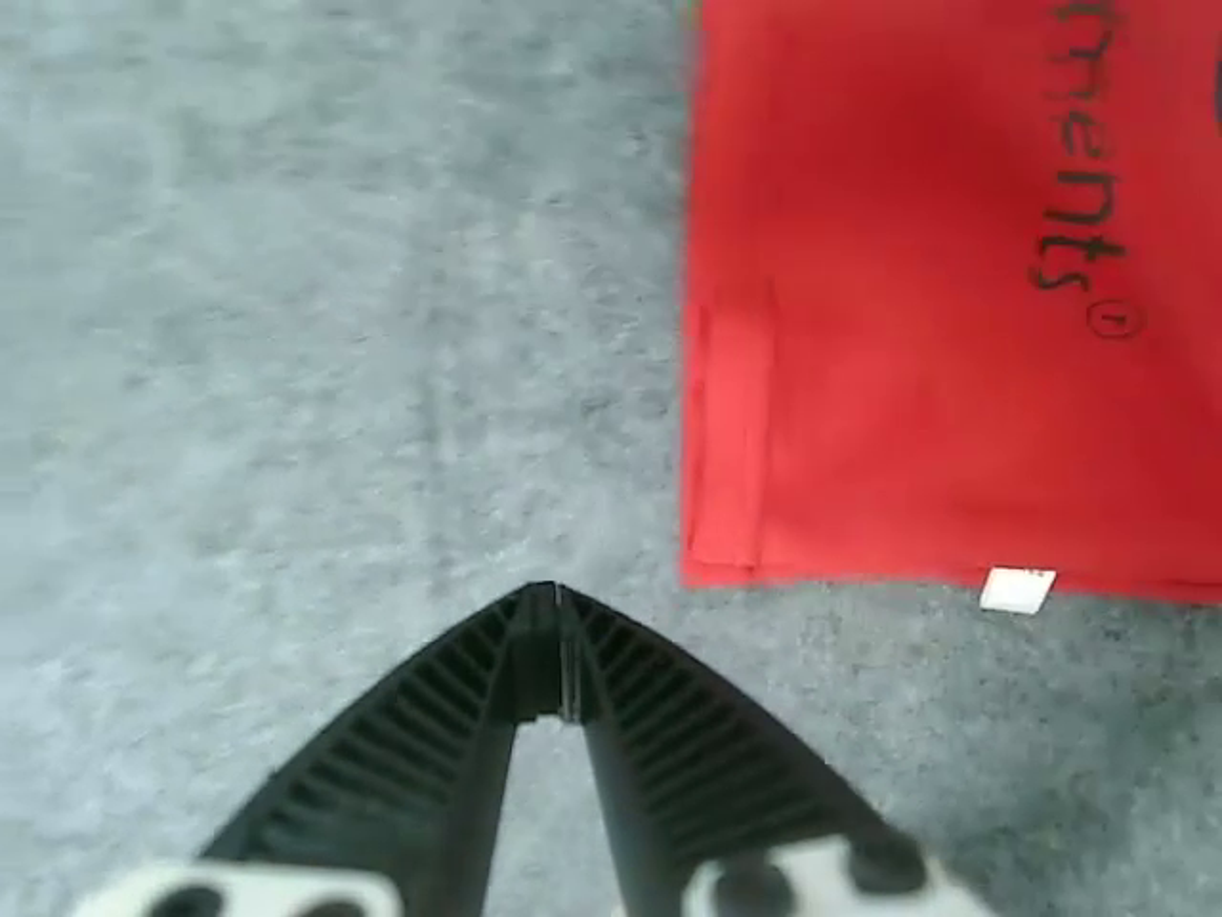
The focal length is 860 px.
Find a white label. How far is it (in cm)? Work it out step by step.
Position in the image: (1012, 591)
Edges: (986, 586), (1046, 594)
Size in the image = sqrt((1046 - 986)^2 + (594 - 586)^2) = 61 px
Physical size ≈ 1.6 cm
Depth = focal length * physical size / size in the image = 860 * 1.6 / 61 = 22.6 cm
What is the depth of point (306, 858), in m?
0.080
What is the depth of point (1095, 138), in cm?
20.2
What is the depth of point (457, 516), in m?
0.236
